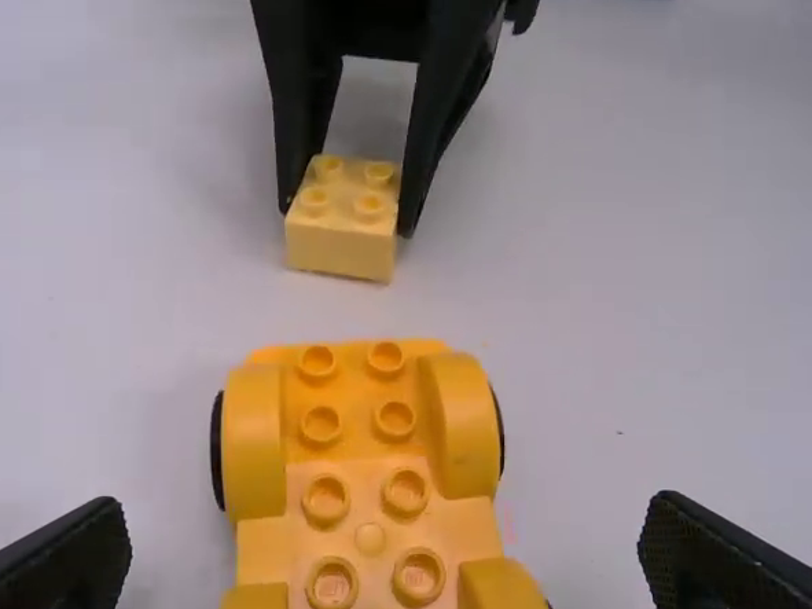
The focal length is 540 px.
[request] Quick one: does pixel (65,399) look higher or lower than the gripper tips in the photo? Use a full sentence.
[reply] Pixel (65,399) is higher in the photo.
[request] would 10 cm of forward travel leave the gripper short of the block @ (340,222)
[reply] No.
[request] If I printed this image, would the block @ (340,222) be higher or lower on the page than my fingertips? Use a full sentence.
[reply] The block @ (340,222) is higher in the image.
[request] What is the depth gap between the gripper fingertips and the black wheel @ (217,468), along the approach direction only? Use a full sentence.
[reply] Measured along the approach axis, the fingertips are short of the black wheel @ (217,468) by 1.8 cm.
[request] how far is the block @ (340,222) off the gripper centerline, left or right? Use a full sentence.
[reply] Relative to the jaws, the side-to-side position of the block @ (340,222) is 1.3 cm left.
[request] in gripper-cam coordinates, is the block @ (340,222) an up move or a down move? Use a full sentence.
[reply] In image space, the end effector points at the block @ (340,222) after moving up.
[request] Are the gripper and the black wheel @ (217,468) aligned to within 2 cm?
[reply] No.
